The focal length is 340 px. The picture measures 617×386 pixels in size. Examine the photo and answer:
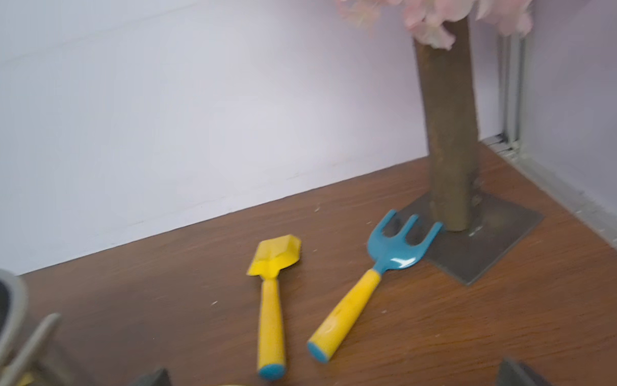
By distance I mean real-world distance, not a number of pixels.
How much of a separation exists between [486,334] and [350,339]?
0.401ft

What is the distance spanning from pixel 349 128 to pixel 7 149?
539mm

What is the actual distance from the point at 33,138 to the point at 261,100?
0.360m

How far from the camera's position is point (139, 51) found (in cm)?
48.8

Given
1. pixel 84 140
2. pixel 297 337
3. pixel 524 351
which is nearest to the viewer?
pixel 524 351

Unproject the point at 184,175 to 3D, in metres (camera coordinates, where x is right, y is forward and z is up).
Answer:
(-0.206, 0.579, 0.027)

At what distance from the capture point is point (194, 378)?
1.175ft

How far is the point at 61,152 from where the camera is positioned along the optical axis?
552 millimetres

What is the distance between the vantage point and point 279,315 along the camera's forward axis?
1.208ft

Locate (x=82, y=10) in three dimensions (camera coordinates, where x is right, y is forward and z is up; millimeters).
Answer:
(-298, 458, 225)

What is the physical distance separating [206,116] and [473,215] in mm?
402

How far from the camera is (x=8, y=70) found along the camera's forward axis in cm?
49.3

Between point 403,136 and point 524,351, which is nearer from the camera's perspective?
point 524,351

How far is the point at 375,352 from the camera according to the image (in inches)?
12.58

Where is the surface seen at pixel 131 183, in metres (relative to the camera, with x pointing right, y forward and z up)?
(-0.296, 0.581, 0.015)

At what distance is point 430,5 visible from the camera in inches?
9.48

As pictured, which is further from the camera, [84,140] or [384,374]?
[84,140]

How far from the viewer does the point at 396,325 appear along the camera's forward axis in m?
0.334

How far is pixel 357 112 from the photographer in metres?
0.544

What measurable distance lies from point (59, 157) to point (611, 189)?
2.511ft

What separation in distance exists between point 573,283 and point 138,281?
0.549m

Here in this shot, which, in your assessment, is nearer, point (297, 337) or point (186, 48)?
point (297, 337)

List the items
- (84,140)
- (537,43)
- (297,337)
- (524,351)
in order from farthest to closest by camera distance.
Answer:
(84,140), (537,43), (297,337), (524,351)
